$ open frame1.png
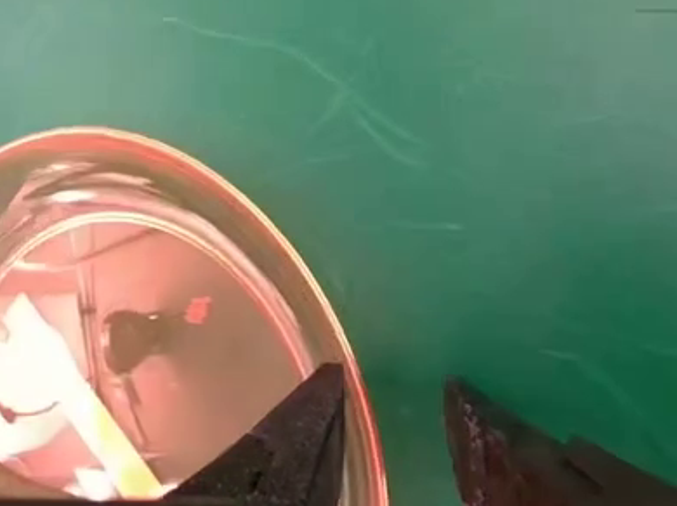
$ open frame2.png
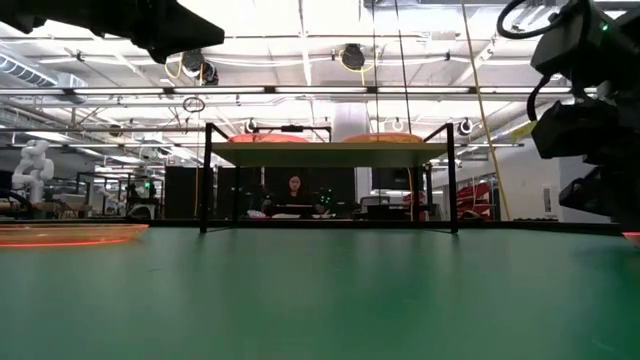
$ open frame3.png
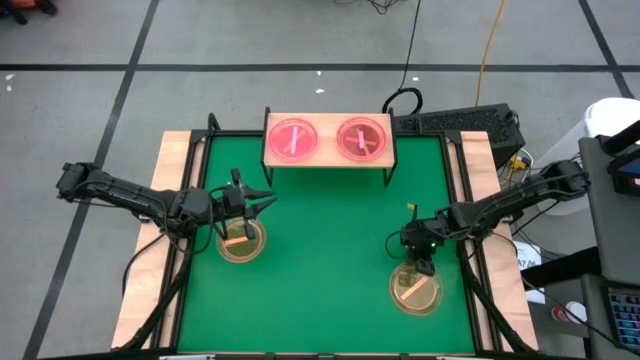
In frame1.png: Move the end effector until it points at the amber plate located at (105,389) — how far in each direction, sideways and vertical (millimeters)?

left 64mm and down 13mm

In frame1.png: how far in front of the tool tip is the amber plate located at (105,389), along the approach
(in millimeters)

18mm

